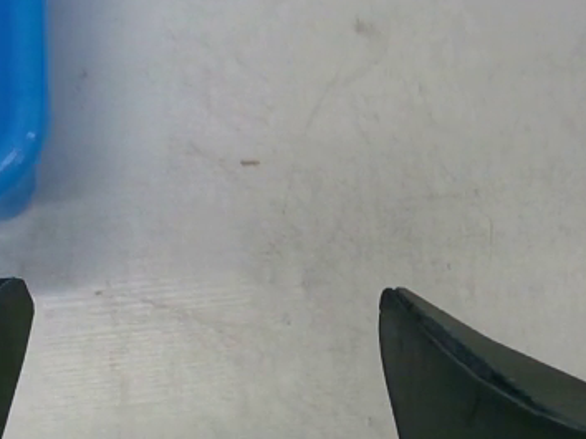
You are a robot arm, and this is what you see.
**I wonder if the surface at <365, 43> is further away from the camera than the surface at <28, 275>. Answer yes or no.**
Yes.

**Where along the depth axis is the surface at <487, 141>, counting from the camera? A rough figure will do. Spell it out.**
Seventeen inches.

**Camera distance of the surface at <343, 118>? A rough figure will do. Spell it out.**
Seventeen inches.

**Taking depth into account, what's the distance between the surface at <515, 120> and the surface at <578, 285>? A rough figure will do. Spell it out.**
Five inches.

